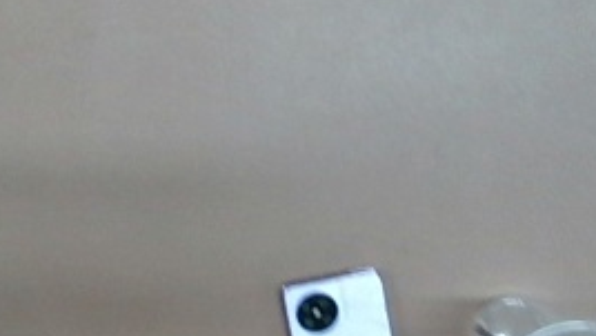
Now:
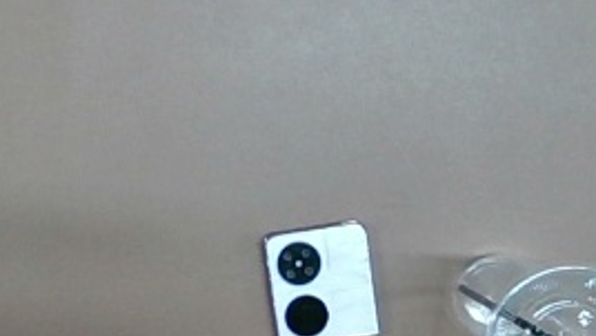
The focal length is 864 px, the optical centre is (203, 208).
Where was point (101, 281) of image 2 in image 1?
[127, 332]
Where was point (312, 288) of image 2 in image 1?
out of view
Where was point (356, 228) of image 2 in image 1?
[373, 275]
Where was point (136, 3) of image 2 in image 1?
[149, 66]
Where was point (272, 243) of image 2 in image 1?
[291, 294]
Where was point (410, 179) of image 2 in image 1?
[424, 225]
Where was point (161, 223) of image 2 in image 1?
[182, 276]
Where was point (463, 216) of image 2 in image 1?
[478, 260]
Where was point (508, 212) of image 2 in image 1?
[522, 254]
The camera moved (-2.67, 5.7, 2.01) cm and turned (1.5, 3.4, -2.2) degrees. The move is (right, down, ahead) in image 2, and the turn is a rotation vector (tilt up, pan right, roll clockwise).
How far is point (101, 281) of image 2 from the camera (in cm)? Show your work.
In image 1: (127, 332)
Lens distortion: small
With the camera's turn undone = (127, 332) rotated by (-1.5, -3.4, 2.2) degrees = (69, 352)
Shift in y = 352 - 281 = 71 px
Pixels from centre = 352 - 208 = 144 px
Depth = (focal length * move down - pixels from centre * move ahead) / shift = (864 * 5.7 - 144 * 2.01) / 71 = (4924.8 - 289.44) / 71 = 4635.36 / 71 = 65.3 cm
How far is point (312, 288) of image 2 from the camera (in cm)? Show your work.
In image 1: out of view, so can't triangulate
Depth by eye ~ 63.5 cm
